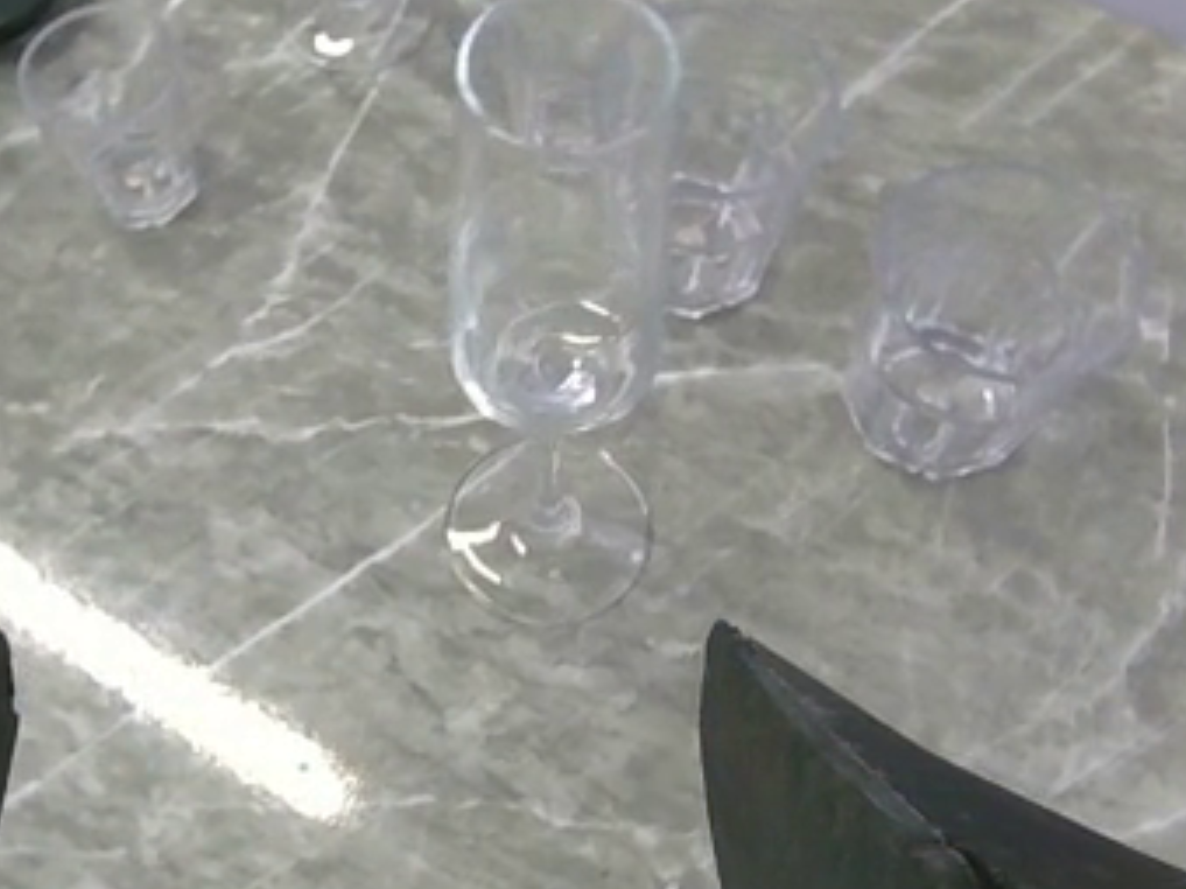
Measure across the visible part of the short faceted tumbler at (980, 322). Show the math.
Real size ≈ 9.1 cm
Endpoints: (876, 301), (1120, 352)
Apparent size = √((1120 - 876)² + (352 - 301)²) = 249 px
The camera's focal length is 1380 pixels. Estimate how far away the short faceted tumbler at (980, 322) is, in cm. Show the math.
Depth = focal length × real size / apparent size = 1380 × 9.1 / 249 = 50.4 cm
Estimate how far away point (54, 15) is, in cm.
63.1
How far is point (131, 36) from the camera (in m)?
0.62
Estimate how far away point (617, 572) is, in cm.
49.6
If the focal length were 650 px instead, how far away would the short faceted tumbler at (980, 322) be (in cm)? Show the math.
Depth = focal length × real size / apparent size = 650 × 9.1 / 249 = 23.8 cm
